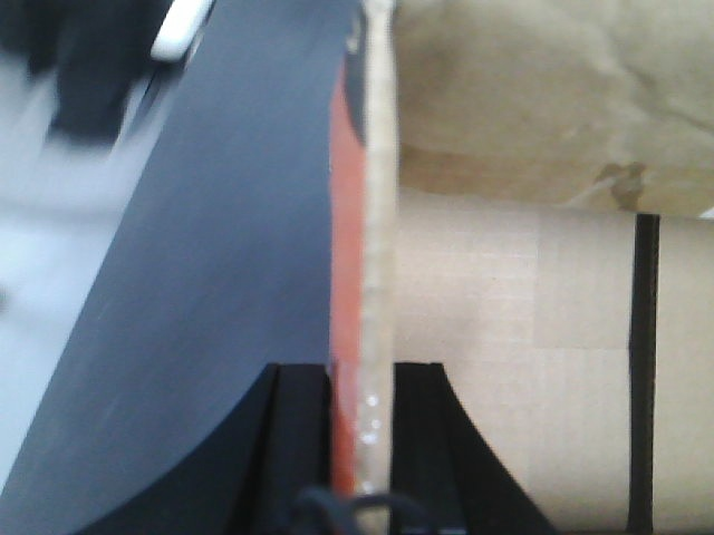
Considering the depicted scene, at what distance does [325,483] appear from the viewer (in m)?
0.078

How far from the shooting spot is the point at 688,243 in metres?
0.272

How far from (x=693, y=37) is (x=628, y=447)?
204 mm

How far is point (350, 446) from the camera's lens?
0.078 meters

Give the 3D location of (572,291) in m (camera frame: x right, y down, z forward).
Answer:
(0.109, 0.023, 0.264)

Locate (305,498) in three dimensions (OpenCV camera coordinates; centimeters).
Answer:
(-0.5, 3.5, 7.6)

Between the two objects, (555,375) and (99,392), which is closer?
(555,375)

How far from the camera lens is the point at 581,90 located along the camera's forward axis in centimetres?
14.5

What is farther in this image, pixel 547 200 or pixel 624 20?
pixel 547 200

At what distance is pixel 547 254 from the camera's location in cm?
26.3

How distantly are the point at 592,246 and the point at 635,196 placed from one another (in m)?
0.050

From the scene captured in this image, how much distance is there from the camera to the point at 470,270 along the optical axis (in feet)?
0.853

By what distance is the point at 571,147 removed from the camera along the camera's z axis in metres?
0.177

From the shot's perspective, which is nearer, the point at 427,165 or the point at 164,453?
the point at 427,165

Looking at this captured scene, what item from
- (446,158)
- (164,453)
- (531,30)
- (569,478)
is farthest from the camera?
(164,453)

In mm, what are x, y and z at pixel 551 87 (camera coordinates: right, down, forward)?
(54, -41, 144)

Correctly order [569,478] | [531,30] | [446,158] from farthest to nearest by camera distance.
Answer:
[569,478], [446,158], [531,30]

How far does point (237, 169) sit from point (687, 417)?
42.3cm

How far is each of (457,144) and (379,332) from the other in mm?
118

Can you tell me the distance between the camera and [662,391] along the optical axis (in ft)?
0.871

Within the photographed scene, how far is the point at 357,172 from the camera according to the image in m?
0.088

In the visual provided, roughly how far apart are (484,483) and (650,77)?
0.117m

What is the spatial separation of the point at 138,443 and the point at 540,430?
12.35 inches
